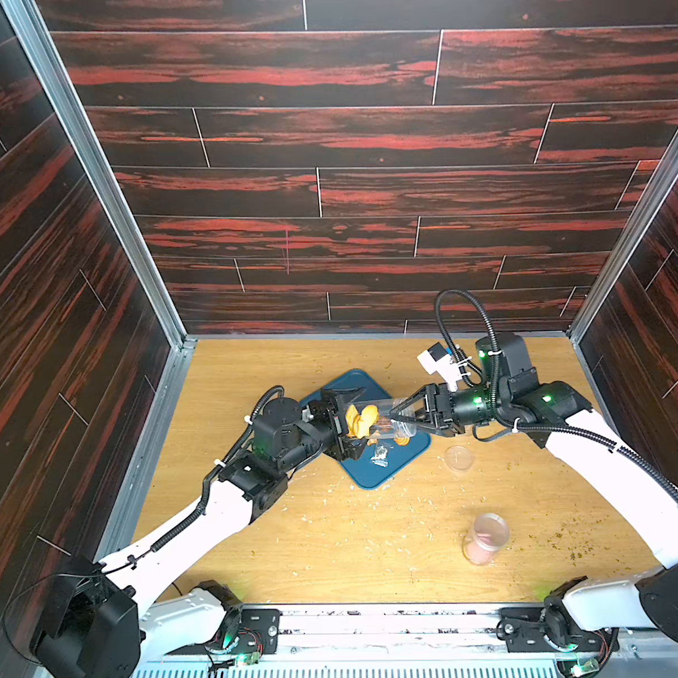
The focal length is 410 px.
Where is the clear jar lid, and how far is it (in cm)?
(459, 457), 97.3 cm
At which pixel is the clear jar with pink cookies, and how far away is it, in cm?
(490, 533), 82.5 cm
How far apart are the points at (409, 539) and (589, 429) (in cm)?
48.1
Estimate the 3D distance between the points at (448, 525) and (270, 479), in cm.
46.2
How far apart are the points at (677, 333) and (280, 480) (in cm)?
85.0
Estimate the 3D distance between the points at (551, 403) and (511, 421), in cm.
5.4
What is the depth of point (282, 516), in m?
0.894
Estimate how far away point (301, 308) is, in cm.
117.7
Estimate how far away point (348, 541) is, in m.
0.858
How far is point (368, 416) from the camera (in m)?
0.718
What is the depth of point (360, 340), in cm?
122.4
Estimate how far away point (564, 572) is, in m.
0.825
